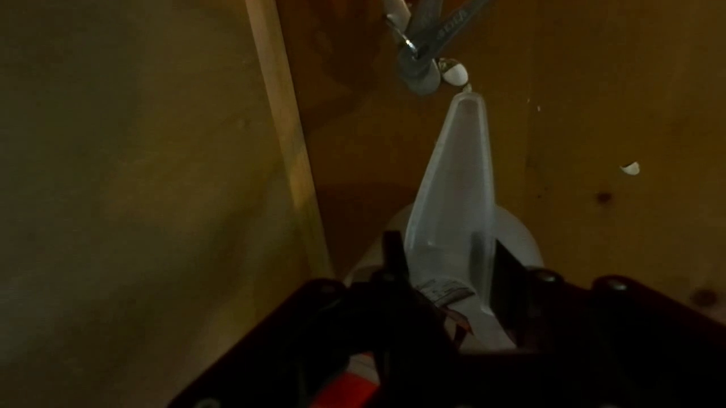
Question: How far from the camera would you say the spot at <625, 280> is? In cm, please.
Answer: 12.3cm

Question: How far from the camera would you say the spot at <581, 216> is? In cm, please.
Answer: 29.0cm

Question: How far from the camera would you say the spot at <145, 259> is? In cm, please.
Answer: 15.0cm

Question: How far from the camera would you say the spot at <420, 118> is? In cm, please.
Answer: 27.0cm

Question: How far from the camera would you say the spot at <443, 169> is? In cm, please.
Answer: 17.1cm

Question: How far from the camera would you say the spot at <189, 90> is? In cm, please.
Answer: 16.8cm

